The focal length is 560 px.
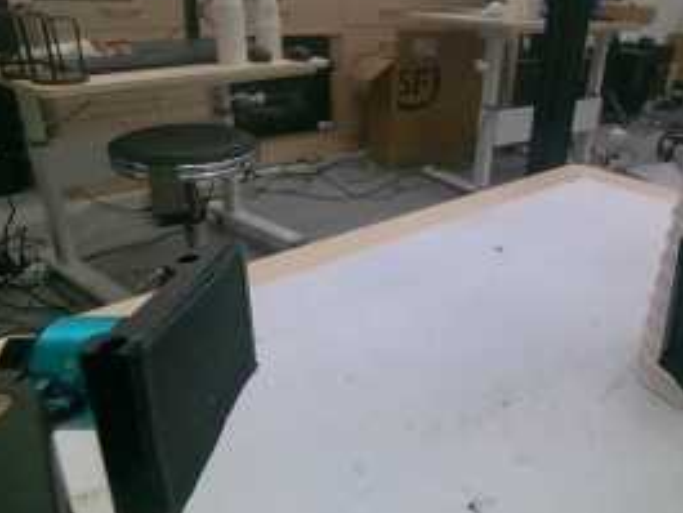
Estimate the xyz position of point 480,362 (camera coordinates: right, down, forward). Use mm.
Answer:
(88, 67, 344)

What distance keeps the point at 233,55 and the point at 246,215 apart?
68.3cm

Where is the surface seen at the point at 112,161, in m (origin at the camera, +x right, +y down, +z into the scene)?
(-0.473, -0.199, 1.229)

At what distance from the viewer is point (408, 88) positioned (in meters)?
2.609

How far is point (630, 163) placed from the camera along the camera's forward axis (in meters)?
2.792

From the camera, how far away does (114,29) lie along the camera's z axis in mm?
2176

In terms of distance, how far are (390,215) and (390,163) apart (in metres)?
0.587

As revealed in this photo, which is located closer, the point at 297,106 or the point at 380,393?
the point at 380,393

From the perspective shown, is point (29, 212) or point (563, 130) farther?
point (29, 212)

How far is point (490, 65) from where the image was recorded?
217.2 centimetres

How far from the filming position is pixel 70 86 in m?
1.210

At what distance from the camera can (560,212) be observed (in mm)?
575

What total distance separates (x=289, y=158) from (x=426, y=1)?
1.119 meters

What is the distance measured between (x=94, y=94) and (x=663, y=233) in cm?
113.2

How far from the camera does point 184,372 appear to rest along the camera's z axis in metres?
0.080

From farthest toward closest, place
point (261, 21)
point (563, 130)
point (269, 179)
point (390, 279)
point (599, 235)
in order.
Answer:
point (269, 179)
point (261, 21)
point (563, 130)
point (599, 235)
point (390, 279)

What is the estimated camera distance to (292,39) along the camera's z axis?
264.7cm

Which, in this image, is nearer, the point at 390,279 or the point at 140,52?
the point at 390,279

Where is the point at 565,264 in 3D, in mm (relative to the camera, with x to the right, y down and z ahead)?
(196, 7, 468)

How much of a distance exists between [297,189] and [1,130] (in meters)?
1.143

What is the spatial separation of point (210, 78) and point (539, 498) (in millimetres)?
1351

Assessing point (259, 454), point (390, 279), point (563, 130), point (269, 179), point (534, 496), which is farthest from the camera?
point (269, 179)

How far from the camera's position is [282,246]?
1.909m
